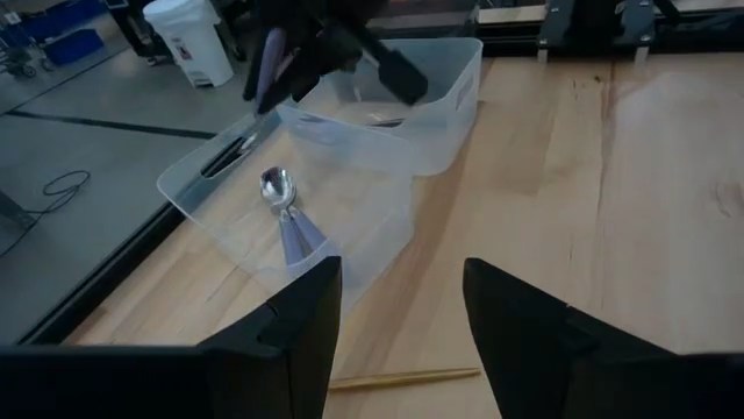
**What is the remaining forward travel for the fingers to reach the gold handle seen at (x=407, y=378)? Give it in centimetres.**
9.2cm

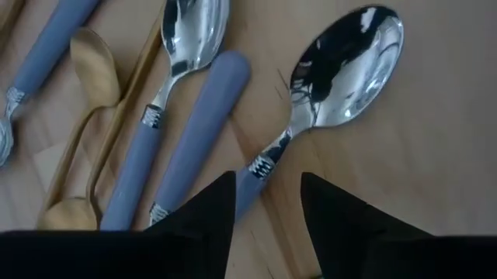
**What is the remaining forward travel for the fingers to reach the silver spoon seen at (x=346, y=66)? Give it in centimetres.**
0.9cm

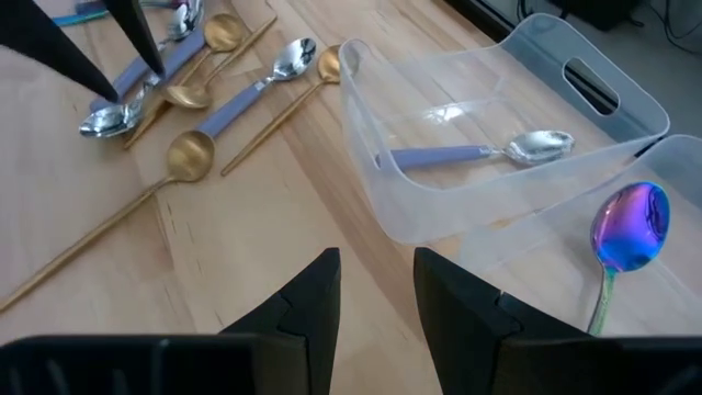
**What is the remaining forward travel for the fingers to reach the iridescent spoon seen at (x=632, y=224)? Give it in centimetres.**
11.4cm

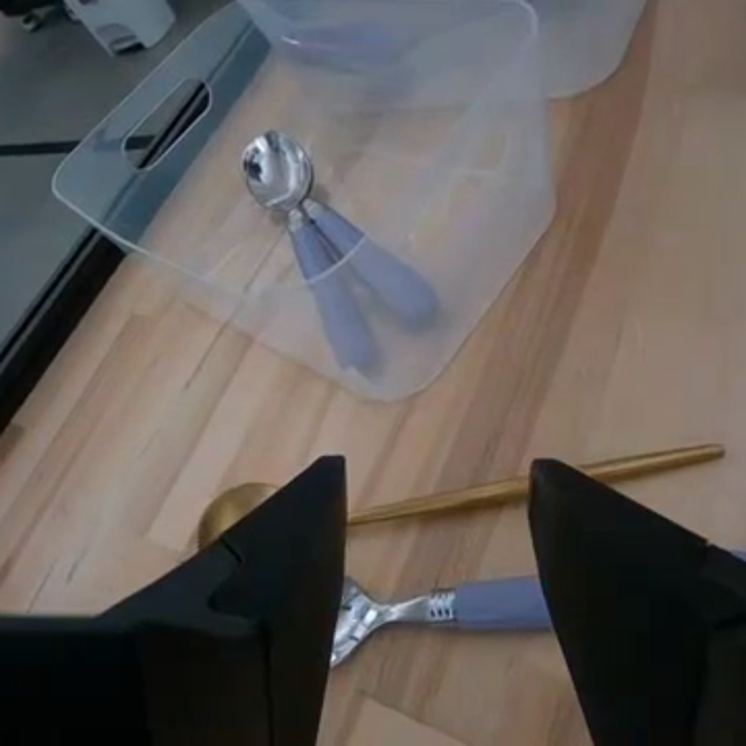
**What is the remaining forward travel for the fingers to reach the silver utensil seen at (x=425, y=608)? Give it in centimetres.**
7.3cm

